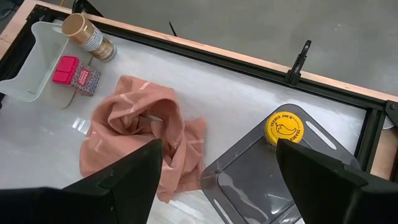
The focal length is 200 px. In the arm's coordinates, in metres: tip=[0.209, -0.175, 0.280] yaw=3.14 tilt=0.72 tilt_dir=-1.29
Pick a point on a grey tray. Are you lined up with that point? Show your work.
Grey tray: pixel (261, 180)
Going straight down, the gripper lands at: (246, 170)
Offset right in the picture: about 0.026 m
Offset up in the picture: about -0.018 m
Picture right, in the arm's axes = (cos(yaw), sin(yaw)) = (cos(3.14), sin(3.14)) = (-1.000, 0.002)
Picture up, in the arm's axes = (-sin(yaw), cos(yaw)) = (-0.002, -1.000)
Move = offset right * picture right + offset up * picture up = 0.026 * (-1.000, 0.002) + (-0.018) * (-0.002, -1.000) = (-0.026, 0.018) m
Target = tip + move = (0.209, -0.175) + (-0.026, 0.018) = (0.183, -0.157) m
Distance to move = sqrt((-0.026)^2 + 0.018^2) = 0.032 m
Lined up (within 0.02 m)? 0.032 >= 0.02, so no
